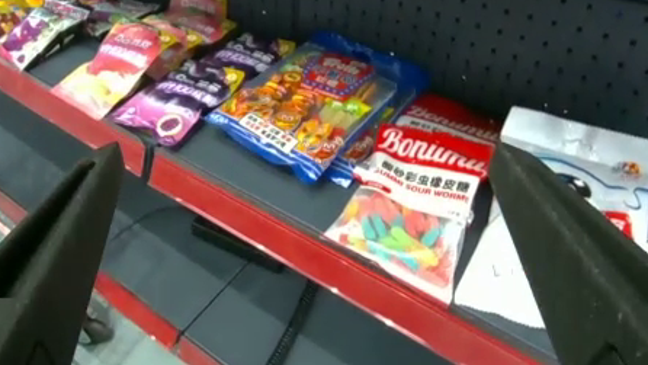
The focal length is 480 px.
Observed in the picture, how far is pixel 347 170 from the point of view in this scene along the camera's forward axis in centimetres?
53.4

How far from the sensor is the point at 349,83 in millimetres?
600

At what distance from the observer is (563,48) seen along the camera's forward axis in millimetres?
553

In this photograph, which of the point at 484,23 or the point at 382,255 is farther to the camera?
the point at 484,23

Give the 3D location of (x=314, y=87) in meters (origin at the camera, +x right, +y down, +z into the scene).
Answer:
(-0.012, -0.115, 0.593)

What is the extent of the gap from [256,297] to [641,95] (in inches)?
25.66

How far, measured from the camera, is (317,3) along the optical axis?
2.214 feet

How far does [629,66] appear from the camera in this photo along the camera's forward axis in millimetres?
533

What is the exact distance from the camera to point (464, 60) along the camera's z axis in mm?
617

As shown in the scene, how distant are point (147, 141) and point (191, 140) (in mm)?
53

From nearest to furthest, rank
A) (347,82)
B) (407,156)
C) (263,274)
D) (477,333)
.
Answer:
(477,333), (407,156), (347,82), (263,274)

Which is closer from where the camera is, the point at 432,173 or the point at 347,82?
the point at 432,173

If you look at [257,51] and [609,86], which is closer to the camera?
[609,86]

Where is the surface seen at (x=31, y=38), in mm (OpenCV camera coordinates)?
(-443, -219, 686)

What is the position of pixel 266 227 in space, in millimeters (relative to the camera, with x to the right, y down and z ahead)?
(-60, 47, 501)

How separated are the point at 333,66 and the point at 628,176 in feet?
1.101

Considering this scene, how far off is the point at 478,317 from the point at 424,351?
0.457 metres

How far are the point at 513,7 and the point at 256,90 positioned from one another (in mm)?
300

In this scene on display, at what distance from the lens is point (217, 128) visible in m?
0.582

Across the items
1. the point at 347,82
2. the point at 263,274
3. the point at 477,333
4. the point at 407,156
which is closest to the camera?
the point at 477,333

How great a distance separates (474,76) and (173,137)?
0.376 meters

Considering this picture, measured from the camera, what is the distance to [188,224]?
999 mm

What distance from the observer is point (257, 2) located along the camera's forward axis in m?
0.729
